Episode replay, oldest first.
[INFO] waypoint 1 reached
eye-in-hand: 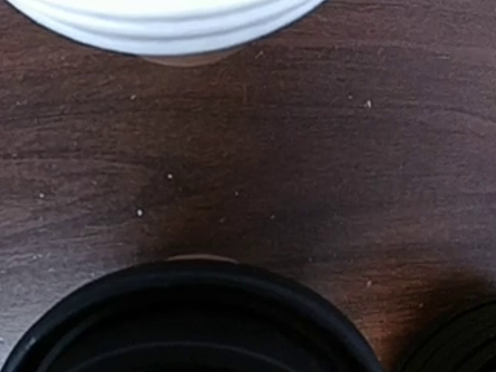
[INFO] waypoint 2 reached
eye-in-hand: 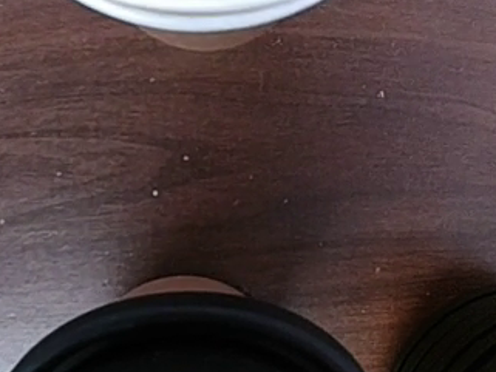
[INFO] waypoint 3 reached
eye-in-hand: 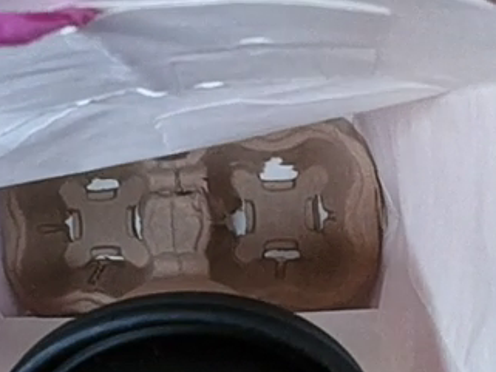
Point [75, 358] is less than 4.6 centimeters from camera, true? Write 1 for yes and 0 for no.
0
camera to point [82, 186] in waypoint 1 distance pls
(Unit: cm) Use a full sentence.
Relative to the camera, point [82, 186] in waypoint 1 sits at a depth of 18.1 centimeters.
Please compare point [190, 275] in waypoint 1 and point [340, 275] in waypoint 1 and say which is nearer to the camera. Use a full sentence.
Comparing how far point [190, 275] in waypoint 1 and point [340, 275] in waypoint 1 are from the camera, the nearer is point [190, 275] in waypoint 1.
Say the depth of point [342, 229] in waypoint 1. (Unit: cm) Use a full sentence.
Measured from the camera, point [342, 229] in waypoint 1 is 18.9 centimeters away.
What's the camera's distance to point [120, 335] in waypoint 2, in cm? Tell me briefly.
Point [120, 335] in waypoint 2 sits 9.1 centimeters from the camera.
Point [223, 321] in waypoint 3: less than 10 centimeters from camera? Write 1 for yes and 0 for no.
1
